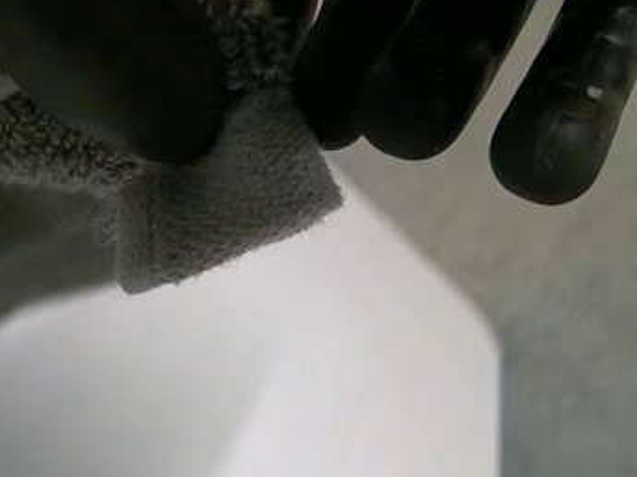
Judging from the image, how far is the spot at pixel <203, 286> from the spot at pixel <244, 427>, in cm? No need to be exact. 9 centimeters.
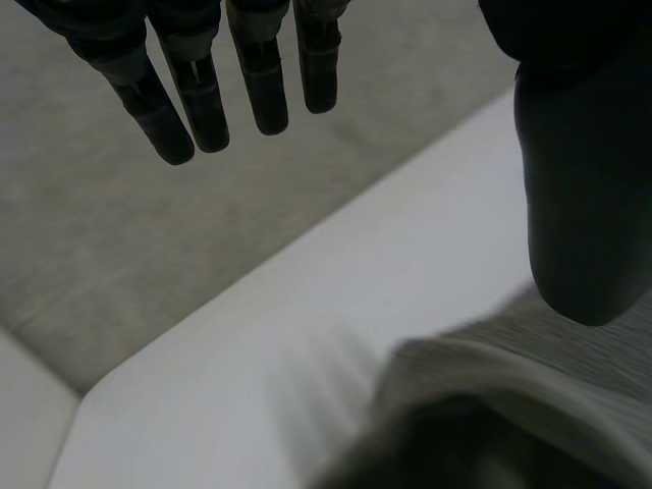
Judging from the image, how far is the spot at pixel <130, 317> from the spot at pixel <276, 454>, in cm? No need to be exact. 41 centimeters.
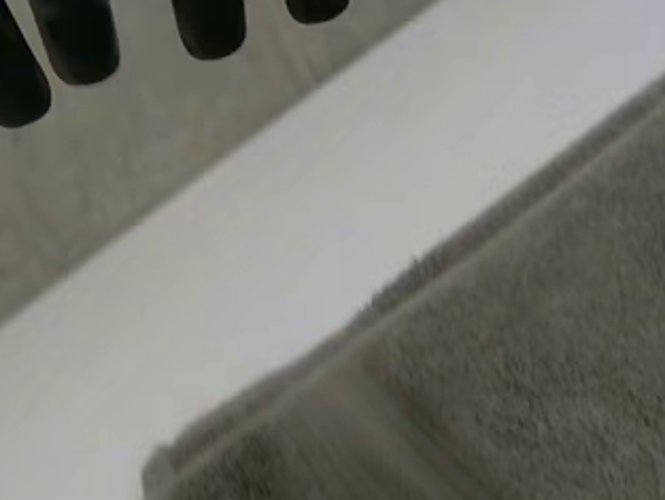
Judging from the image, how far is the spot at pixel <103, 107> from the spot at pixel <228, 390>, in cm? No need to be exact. 29 centimeters.
